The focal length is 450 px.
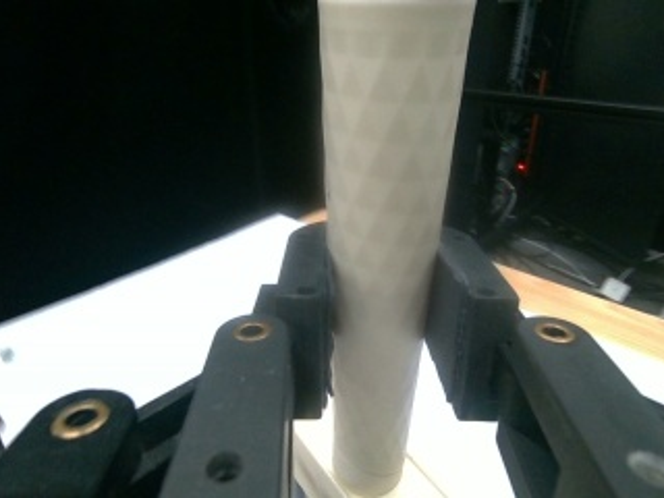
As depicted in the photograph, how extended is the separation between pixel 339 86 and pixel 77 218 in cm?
112.5

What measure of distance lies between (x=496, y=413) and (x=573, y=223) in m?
1.925

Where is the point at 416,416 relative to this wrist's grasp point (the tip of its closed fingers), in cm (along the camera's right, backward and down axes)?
(4.8, -20.0, 11.0)

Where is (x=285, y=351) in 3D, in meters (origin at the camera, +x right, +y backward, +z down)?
(-0.007, -0.066, 0.015)

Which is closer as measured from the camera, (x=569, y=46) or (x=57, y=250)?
(x=57, y=250)

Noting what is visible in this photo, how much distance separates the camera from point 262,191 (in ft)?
4.871

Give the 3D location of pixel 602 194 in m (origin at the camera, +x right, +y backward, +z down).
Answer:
(0.986, -1.618, -0.201)

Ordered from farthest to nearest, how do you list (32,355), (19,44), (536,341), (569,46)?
1. (569,46)
2. (19,44)
3. (32,355)
4. (536,341)

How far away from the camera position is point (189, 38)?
3.736 ft

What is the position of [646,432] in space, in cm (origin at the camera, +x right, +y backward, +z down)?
(3.6, -5.1, 2.1)

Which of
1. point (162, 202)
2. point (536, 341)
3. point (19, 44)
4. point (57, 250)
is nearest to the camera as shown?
point (536, 341)

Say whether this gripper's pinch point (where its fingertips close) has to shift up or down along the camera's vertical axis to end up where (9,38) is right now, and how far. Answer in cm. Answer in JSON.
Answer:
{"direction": "up", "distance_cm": 39.4}

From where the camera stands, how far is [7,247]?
92.9cm

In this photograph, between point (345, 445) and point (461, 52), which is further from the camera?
point (345, 445)

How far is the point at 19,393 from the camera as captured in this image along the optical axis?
1.131 feet

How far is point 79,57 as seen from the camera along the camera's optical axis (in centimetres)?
94.3

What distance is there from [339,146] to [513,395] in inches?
1.95

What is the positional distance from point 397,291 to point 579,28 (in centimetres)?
195.6

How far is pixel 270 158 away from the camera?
4.822 ft

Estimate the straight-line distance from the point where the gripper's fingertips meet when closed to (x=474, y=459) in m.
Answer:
0.224

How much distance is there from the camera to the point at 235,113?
1322mm

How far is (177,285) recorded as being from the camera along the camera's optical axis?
0.477m

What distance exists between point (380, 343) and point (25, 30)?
3.434ft

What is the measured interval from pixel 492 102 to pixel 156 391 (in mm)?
1036

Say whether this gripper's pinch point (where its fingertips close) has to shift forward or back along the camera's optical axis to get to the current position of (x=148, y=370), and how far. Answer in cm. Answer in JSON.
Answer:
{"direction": "forward", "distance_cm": 25.1}

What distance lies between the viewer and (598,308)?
44.2cm

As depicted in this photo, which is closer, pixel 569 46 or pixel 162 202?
pixel 162 202
